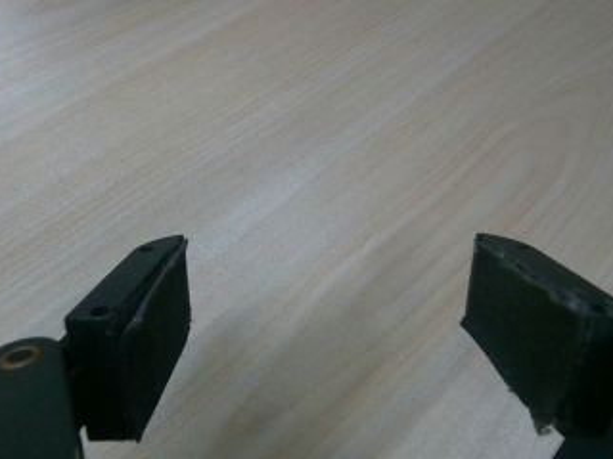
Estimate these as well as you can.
What's the camera's distance to the surface at (479,163)? In inches, please. No need to be exact.

6

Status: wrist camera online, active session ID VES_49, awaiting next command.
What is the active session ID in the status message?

The active session ID is VES_49.

Checking: how far is the surface at (104,215) from my camera right now? In inches, please. No need to be exact.

5

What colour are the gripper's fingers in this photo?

The gripper's fingers are black.

How far away from the viewer does the surface at (466,350) sit? In inches, please. No need to be exact.

5

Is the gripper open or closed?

The gripper is open.

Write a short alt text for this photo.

Robot gripper over a bare wooden surface

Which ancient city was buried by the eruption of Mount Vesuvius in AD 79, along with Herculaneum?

Pompeii was buried by the eruption along with Herculaneum.

